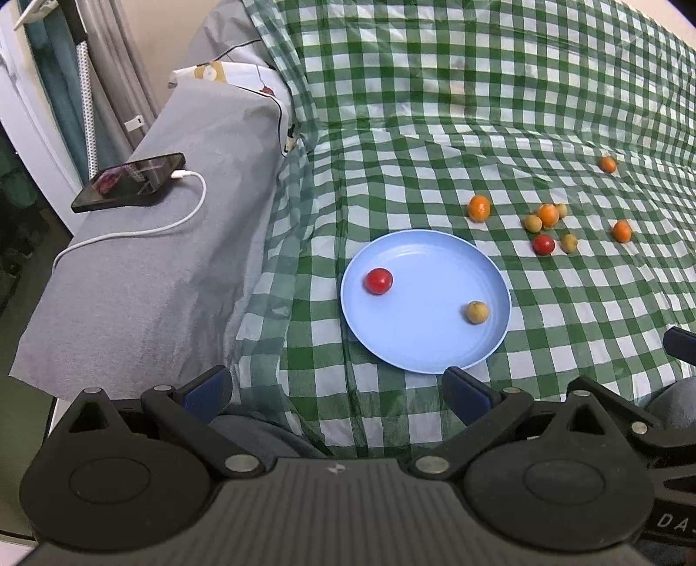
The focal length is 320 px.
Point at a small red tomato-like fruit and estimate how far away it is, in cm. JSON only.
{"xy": [379, 281], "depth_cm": 36.7}
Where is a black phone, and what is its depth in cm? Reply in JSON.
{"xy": [130, 183], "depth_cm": 28.5}
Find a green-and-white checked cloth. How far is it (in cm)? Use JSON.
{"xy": [565, 326], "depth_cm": 32.7}
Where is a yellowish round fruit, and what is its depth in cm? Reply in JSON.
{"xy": [477, 312], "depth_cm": 33.5}
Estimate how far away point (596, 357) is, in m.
0.296
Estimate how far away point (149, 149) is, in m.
0.349
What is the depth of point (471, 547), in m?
0.035
